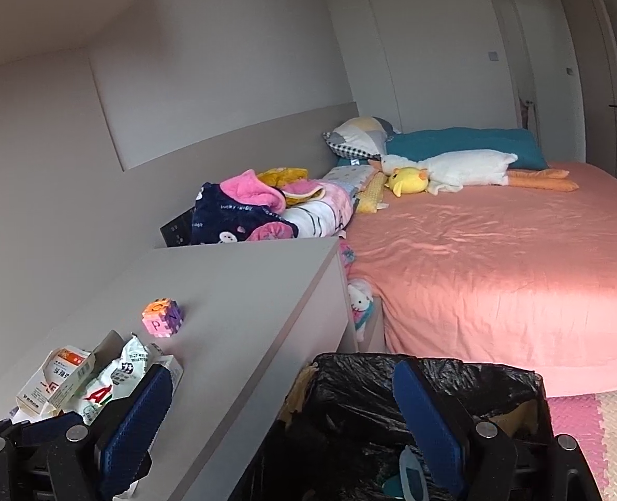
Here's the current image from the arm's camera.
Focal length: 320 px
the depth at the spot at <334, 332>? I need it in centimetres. About 52.8 centimetres.
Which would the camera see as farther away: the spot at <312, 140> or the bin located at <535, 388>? The more distant is the spot at <312, 140>.
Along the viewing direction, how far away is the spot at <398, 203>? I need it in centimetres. Its depth is about 142.4 centimetres.
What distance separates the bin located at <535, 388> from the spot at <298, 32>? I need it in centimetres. Close to 214.6 centimetres.
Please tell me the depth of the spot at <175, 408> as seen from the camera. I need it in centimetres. About 26.8 centimetres.
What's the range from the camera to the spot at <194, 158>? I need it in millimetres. Its depth is about 896 millimetres.
